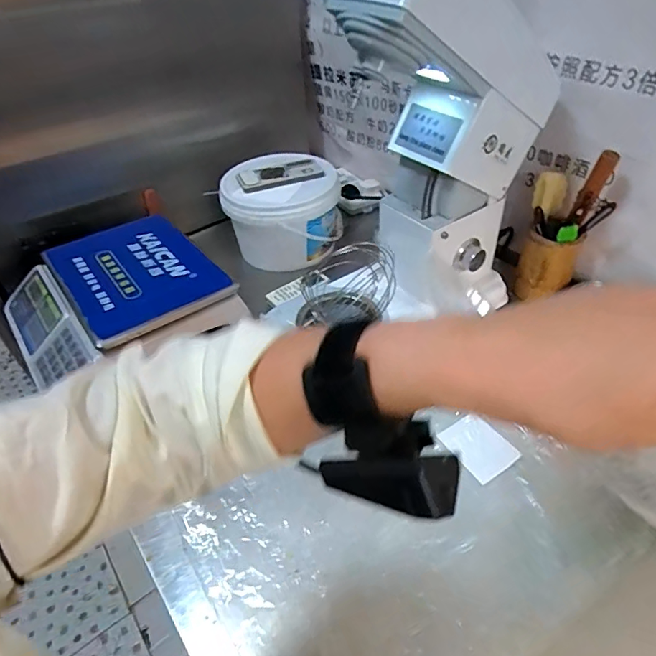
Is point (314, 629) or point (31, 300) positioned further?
point (31, 300)

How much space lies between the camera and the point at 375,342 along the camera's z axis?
21.4cm

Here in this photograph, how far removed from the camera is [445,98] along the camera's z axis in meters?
0.674

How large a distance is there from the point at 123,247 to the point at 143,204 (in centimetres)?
29.2

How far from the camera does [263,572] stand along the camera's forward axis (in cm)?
53.6

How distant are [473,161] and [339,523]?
513 millimetres

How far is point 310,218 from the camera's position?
884 millimetres

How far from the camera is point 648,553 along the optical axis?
1.714 feet

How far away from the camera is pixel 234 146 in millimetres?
1171

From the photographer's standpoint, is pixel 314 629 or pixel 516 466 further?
pixel 516 466

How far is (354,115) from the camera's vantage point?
1.096 meters

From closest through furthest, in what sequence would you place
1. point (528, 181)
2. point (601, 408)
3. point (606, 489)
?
point (601, 408)
point (606, 489)
point (528, 181)

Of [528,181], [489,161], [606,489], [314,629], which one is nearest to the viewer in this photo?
[314,629]

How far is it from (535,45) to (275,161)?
19.69 inches

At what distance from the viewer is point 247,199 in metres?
0.877

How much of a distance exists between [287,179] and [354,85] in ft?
1.031

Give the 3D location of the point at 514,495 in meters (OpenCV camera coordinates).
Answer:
(0.231, 0.207, 0.585)

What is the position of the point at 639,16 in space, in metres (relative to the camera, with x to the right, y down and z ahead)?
(0.401, -0.401, 0.608)

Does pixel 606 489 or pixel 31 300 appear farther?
pixel 31 300

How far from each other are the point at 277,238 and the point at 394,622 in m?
0.655

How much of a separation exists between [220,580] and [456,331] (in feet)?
1.535

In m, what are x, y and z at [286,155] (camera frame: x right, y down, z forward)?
(-0.085, -0.354, 0.968)

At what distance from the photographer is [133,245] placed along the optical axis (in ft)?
2.735
